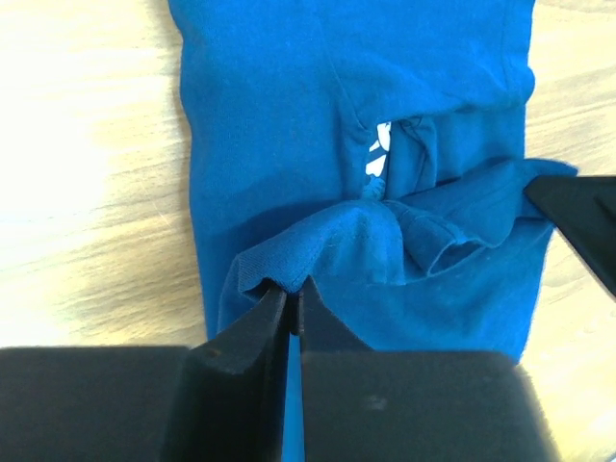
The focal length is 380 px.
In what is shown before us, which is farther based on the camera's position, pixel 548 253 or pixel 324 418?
pixel 548 253

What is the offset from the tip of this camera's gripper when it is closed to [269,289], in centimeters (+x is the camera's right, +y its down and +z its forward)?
(-0.8, -0.1, -2.2)

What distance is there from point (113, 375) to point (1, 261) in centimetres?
15.2

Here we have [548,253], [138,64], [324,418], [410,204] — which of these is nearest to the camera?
[324,418]

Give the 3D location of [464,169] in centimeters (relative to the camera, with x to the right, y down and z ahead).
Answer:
(9.0, -3.8, 21.9)

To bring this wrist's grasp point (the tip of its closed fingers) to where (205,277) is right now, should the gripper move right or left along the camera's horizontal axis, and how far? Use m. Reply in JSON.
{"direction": "left", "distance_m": 0.041}

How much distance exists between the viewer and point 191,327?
0.595ft

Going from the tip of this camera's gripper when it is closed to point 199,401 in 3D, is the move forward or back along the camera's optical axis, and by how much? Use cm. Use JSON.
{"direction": "back", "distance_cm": 11.1}

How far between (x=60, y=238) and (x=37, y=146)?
0.036 metres

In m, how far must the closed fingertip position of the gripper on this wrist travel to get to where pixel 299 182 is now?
0.052

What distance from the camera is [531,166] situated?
212mm

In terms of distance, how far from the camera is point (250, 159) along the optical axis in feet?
0.533

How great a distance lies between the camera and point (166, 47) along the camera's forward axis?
6.03 inches

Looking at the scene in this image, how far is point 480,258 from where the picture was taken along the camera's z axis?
22.7 cm

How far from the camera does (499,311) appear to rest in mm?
243

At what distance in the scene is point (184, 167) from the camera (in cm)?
16.6

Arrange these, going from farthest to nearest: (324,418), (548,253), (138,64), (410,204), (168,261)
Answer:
(548,253) > (410,204) > (168,261) > (138,64) > (324,418)

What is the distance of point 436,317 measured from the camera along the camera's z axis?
0.225 m

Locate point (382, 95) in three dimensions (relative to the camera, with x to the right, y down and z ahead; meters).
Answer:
(0.035, -0.067, 0.180)

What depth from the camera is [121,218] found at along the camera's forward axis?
0.159 meters

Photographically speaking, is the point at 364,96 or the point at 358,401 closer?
the point at 358,401

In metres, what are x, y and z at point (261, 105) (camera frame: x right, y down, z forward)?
(-0.021, -0.055, 0.158)

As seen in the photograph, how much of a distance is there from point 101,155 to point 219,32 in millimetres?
68

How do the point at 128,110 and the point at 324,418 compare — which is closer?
the point at 324,418

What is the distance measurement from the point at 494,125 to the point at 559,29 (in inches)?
3.70

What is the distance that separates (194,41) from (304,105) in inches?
2.02
